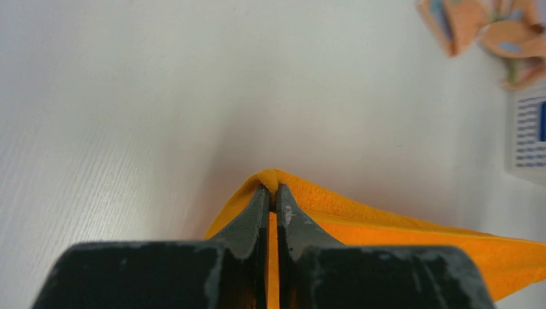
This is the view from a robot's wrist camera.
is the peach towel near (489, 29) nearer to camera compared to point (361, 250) No.
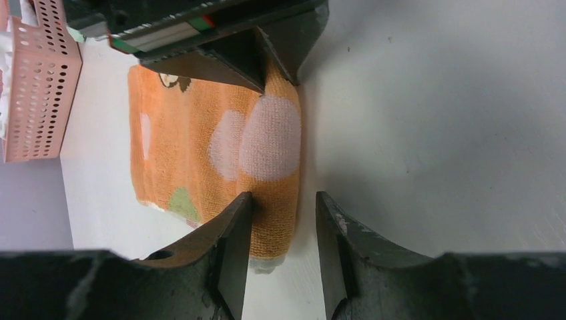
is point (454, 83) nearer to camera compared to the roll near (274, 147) Yes.
